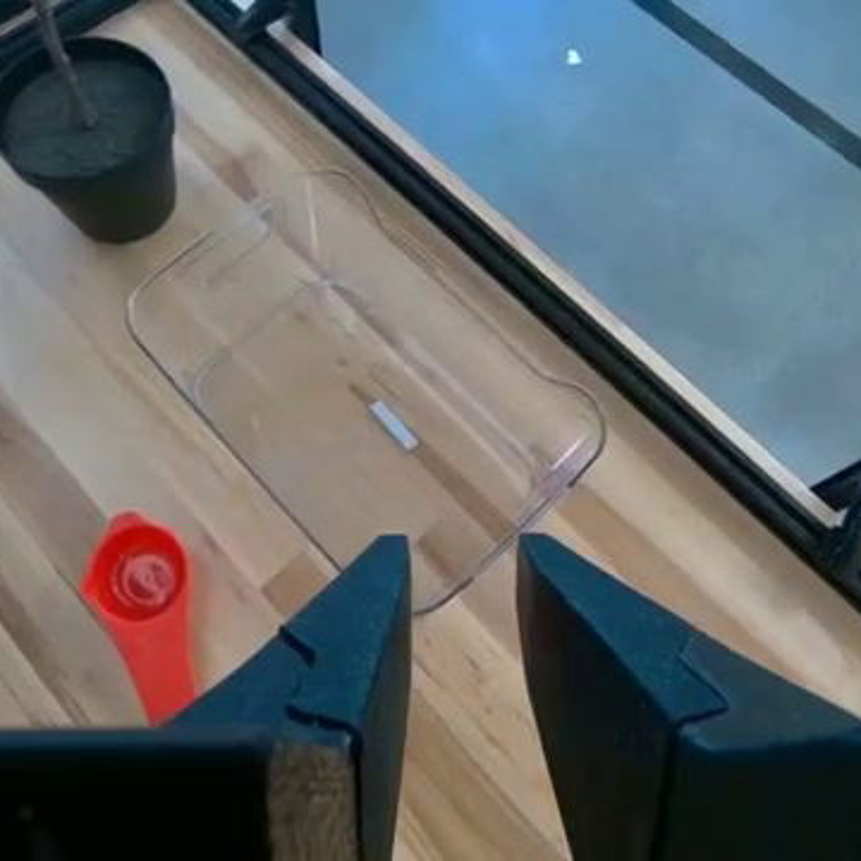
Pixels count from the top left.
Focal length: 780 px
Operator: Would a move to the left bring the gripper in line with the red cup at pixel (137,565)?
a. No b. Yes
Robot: b
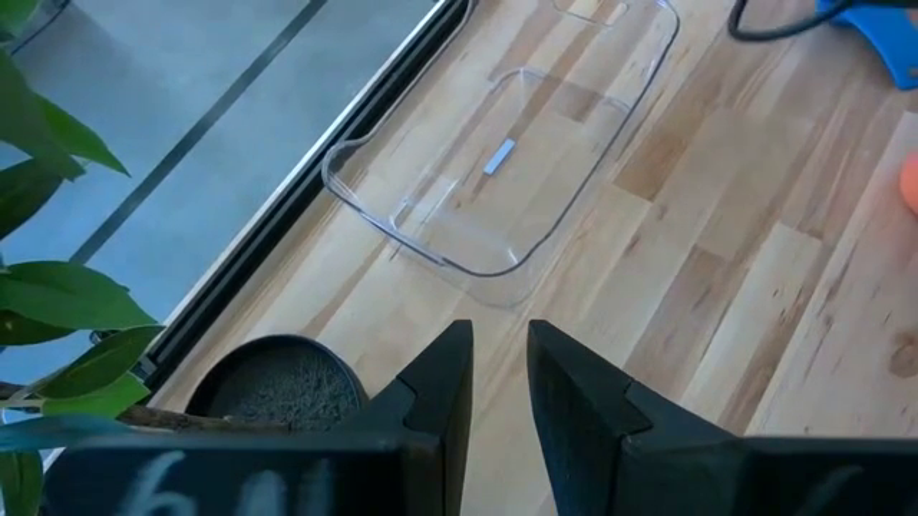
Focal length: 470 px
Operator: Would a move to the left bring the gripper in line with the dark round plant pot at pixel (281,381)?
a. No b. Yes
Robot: b
